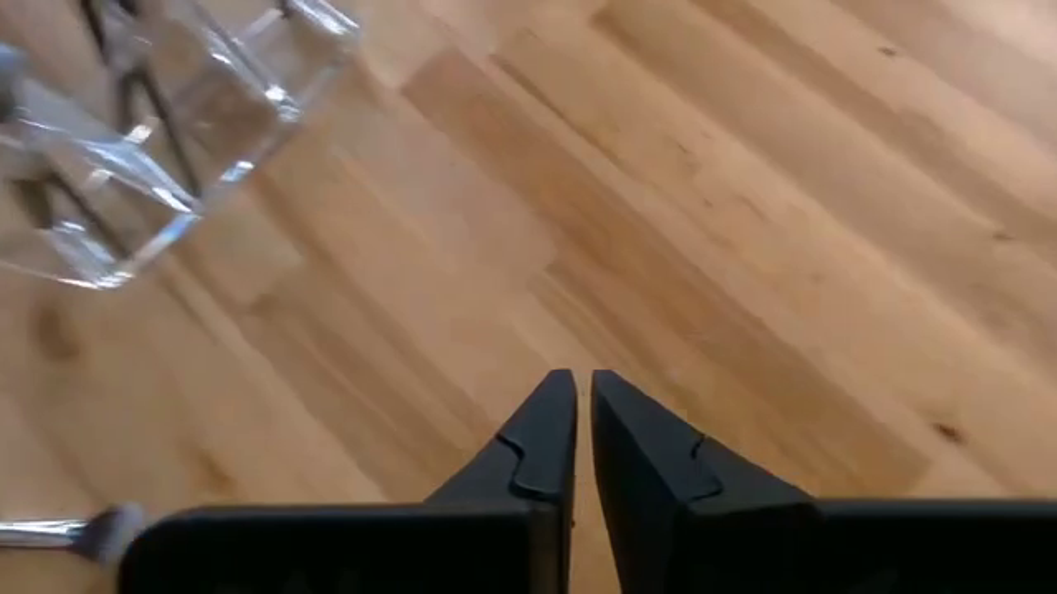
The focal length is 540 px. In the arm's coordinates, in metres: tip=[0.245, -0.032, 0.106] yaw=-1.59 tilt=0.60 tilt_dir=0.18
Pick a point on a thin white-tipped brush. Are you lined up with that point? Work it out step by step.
Thin white-tipped brush: at (96, 537)
Going straight down, the gripper lands at: (603, 408)
Offset right in the image ≈ -0.208 m
Offset up in the image ≈ -0.053 m
Image right, in the arm's axes = (cos(yaw), sin(yaw)) = (cos(-1.59), sin(-1.59)) = (-0.019, -1.000)
Image up, in the arm's axes = (-sin(yaw), cos(yaw)) = (1.000, -0.019)
Move = offset right × image right + offset up × image up = -0.208 × (-0.019, -1.000) + (-0.053) × (1.000, -0.019) = (-0.049, 0.209) m
Target = tip + move = (0.245, -0.032) + (-0.049, 0.209) = (0.196, 0.177) m
Length of the move = √((-0.049)² + 0.209²) = 0.215 m
Lined up (within 0.02 m)? 0.215 ≥ 0.02, so no
